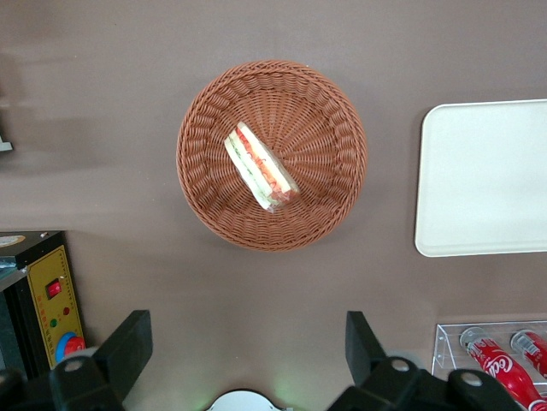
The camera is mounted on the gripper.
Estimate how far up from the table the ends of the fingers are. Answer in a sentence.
The fingertips are 42.3 centimeters off the table.
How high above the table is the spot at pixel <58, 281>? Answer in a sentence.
Relative to the table, the height of the spot at pixel <58, 281> is 4.8 centimeters.
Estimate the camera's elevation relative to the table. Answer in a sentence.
The camera is 56.6 centimeters above the table.
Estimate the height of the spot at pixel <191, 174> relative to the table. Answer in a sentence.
The spot at pixel <191, 174> is 4.6 centimeters above the table.
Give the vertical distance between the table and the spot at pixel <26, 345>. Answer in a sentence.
The spot at pixel <26, 345> is 13.5 centimeters above the table.
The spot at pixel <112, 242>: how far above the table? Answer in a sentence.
The spot at pixel <112, 242> is 0.0 centimeters above the table.
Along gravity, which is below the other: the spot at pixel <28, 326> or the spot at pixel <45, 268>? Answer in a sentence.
Of the spot at pixel <28, 326> and the spot at pixel <45, 268>, the spot at pixel <45, 268> is lower.
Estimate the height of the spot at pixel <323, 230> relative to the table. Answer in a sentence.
The spot at pixel <323, 230> is 5.4 centimeters above the table.
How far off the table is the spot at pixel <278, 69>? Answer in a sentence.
The spot at pixel <278, 69> is 6.2 centimeters above the table.
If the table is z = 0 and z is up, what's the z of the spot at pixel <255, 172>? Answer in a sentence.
Relative to the table, the height of the spot at pixel <255, 172> is 9.5 centimeters.
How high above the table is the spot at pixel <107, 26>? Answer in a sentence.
Relative to the table, the height of the spot at pixel <107, 26> is 0.0 centimeters.
